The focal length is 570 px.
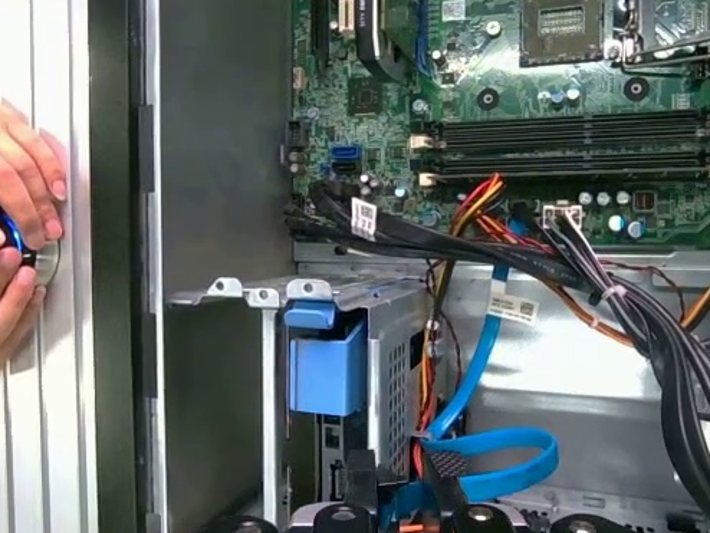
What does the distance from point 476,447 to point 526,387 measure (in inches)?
4.45

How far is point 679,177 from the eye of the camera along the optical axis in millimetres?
277

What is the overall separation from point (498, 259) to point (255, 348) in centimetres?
14.6

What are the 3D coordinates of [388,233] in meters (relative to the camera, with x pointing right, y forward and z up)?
(0.015, 0.260, 0.015)

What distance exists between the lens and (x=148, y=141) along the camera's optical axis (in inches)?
8.19

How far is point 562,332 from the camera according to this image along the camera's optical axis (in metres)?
0.320

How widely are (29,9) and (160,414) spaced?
1.281ft

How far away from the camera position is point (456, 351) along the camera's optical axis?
0.320 meters

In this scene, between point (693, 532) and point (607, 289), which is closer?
point (607, 289)

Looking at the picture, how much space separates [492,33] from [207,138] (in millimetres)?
165

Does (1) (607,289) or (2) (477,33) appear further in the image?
(2) (477,33)

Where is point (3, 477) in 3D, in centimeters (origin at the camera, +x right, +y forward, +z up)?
(-29.5, 48.1, -17.7)

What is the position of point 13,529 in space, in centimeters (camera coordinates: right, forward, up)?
(-28.5, 48.0, -22.0)

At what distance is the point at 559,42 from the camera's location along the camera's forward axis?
296 millimetres

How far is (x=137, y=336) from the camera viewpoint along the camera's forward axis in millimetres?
210

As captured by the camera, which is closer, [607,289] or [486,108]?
[607,289]

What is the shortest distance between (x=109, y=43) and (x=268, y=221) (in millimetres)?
137

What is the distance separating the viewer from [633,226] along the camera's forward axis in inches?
11.10

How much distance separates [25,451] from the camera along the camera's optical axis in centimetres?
47.1

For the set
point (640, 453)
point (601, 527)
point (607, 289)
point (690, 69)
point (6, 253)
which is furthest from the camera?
point (6, 253)

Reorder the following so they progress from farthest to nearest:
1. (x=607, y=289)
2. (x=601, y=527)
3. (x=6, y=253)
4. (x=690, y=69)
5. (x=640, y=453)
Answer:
(x=6, y=253) → (x=640, y=453) → (x=690, y=69) → (x=607, y=289) → (x=601, y=527)

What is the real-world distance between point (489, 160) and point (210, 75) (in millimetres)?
150

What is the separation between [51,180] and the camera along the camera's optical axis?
0.426 meters
